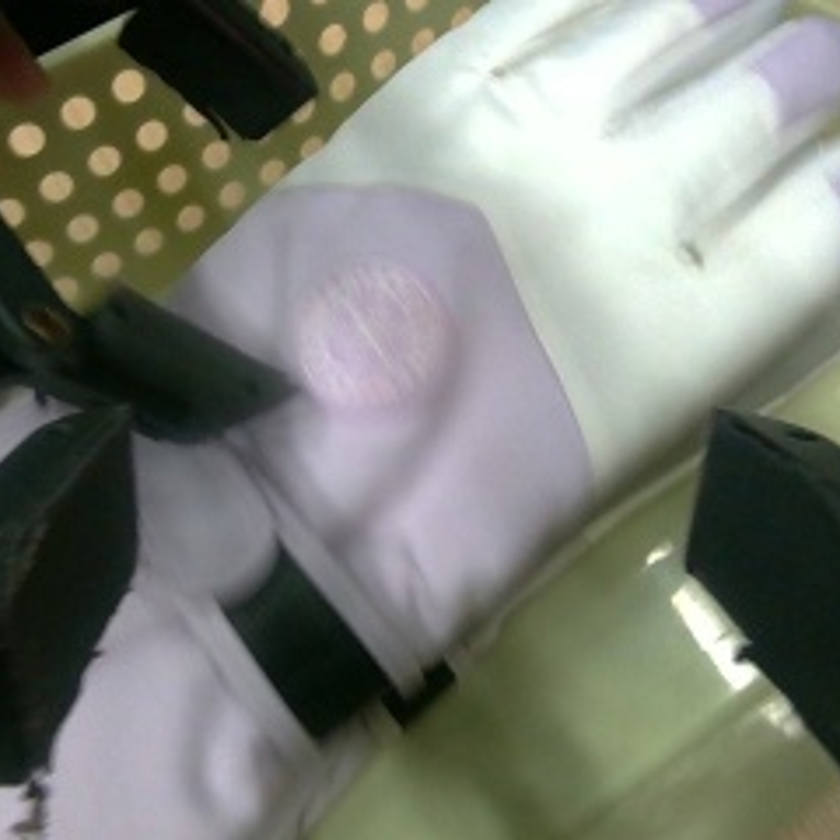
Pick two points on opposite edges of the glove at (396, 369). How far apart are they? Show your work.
Real size ≈ 9.1 cm
Endpoints: (253, 210), (550, 541)
Apparent size = √((550 - 253)² + (541 - 210)²) = 445 px
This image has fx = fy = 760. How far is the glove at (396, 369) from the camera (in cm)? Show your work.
Distance from the camera = focal length × real size / apparent size = 760 × 9.1 / 445 = 15.5 cm
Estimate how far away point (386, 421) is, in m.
0.134
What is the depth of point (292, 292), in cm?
14.9
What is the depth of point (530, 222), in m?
0.145
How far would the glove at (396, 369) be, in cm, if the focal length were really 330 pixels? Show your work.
Distance from the camera = focal length × real size / apparent size = 330 × 9.1 / 445 = 6.7 cm
